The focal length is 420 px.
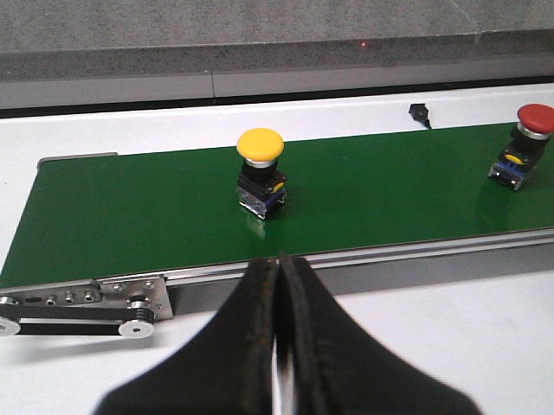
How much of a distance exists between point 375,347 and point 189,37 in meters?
0.55

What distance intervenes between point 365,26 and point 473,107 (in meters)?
0.20

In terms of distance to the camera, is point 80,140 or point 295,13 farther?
point 295,13

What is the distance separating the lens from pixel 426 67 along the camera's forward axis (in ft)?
2.06

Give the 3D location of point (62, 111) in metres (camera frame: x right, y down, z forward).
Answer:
(-0.304, -0.108, 0.605)

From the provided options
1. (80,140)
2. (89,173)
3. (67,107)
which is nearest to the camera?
(89,173)

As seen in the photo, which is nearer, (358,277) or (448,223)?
(448,223)

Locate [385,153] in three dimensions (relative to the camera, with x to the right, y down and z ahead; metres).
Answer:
(0.112, -0.037, 0.443)

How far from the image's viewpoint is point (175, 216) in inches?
15.00

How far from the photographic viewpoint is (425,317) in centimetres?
39.0

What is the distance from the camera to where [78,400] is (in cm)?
33.7

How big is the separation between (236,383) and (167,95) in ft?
1.94

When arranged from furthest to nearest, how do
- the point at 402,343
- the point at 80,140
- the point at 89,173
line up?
the point at 80,140, the point at 89,173, the point at 402,343

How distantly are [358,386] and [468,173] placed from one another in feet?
1.33

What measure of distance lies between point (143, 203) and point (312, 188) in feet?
0.52

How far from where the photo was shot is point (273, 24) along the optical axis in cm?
59.2

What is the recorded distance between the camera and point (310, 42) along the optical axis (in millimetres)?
562

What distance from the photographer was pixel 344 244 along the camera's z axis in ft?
1.18

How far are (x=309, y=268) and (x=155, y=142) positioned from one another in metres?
0.49

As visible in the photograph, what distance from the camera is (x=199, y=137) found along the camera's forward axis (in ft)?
1.87

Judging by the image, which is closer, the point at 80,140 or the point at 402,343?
the point at 402,343

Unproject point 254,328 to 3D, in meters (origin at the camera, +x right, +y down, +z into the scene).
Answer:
(-0.004, 0.026, 0.080)

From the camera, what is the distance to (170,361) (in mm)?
67
